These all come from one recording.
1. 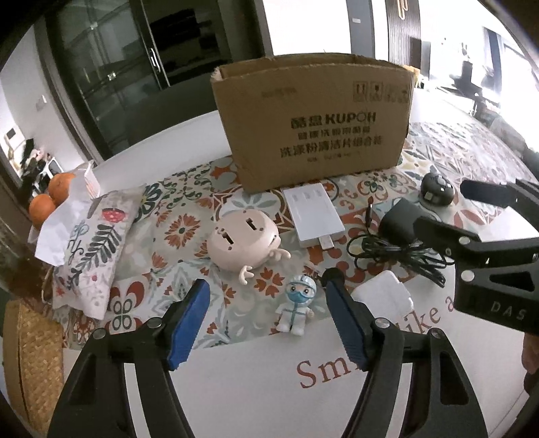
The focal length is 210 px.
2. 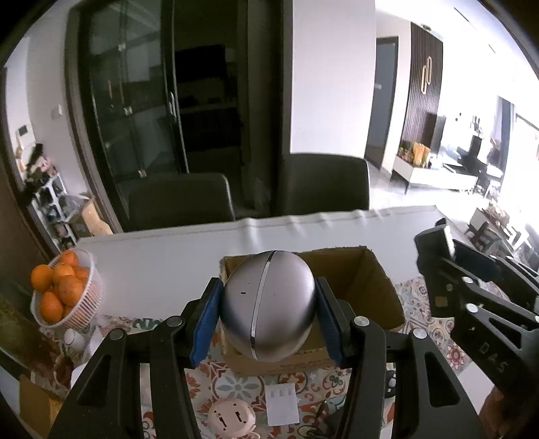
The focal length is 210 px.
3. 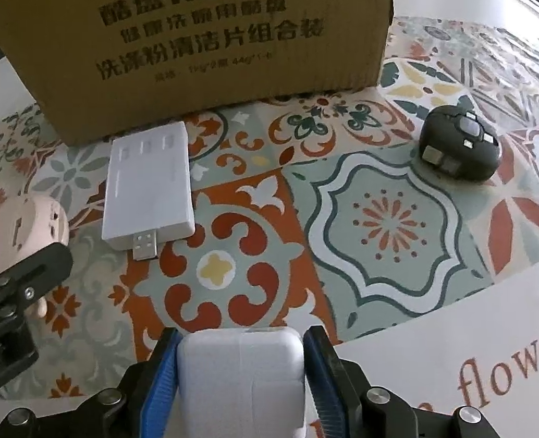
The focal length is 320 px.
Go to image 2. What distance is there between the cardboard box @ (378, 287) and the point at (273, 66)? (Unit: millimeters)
1450 millimeters
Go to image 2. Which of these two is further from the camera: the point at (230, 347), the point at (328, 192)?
the point at (328, 192)
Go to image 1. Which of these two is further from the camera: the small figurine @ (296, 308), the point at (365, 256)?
the point at (365, 256)
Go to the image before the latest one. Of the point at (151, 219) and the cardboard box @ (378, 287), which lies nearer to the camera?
the cardboard box @ (378, 287)
